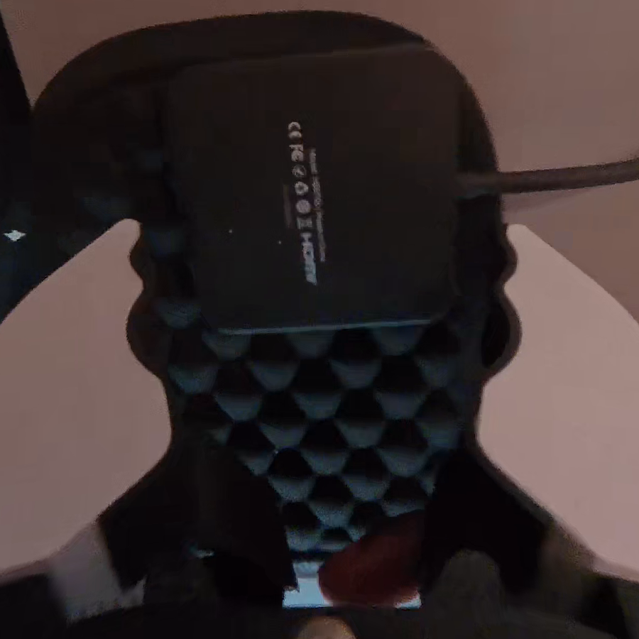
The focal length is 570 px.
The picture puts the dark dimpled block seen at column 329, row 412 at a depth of 168 mm.
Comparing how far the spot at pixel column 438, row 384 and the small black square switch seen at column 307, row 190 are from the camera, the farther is the spot at pixel column 438, row 384.
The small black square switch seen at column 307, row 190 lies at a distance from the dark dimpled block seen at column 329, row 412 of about 67 mm.
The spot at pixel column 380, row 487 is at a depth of 180 mm.
